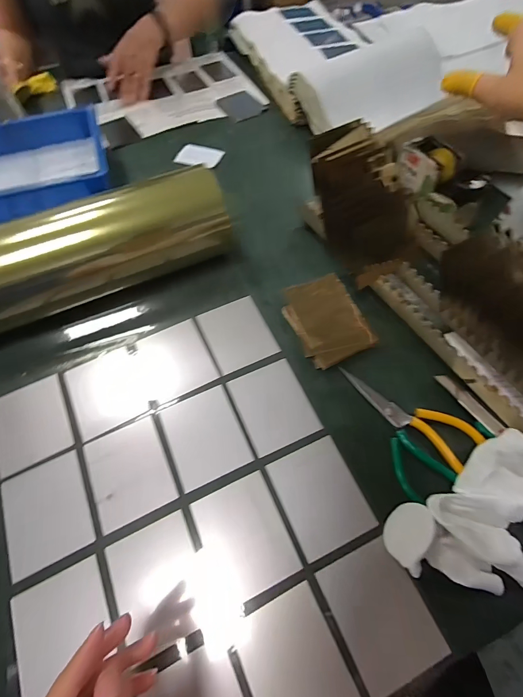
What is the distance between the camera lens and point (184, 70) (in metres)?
0.79

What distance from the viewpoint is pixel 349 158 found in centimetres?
48.1

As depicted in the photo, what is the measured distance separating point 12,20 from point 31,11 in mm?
50

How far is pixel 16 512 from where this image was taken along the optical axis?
1.152ft

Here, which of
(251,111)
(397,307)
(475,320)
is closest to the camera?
(475,320)

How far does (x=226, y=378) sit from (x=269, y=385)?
55mm

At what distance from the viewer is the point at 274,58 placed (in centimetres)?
70.5

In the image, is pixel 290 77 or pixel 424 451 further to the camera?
pixel 290 77

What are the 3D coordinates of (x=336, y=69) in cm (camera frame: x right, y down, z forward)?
(14.4, -53.5, 64.4)

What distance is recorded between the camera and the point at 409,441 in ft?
1.22

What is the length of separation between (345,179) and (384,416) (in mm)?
343

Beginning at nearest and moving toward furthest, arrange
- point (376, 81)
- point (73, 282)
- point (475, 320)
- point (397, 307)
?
point (475, 320) → point (397, 307) → point (73, 282) → point (376, 81)

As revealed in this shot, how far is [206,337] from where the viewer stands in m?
0.46

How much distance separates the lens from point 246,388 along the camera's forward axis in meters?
0.41

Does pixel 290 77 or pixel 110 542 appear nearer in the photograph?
pixel 110 542

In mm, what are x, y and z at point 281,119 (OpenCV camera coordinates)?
(40, -454, 667)

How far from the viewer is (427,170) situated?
50.6cm

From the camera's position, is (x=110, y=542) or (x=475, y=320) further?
(x=475, y=320)

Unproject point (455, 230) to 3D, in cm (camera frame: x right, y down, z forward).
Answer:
(27.6, -16.8, 47.8)

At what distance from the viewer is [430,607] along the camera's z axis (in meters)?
0.31

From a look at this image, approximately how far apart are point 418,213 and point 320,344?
0.26 meters

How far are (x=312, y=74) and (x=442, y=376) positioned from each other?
0.63 m

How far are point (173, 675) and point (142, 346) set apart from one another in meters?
0.33
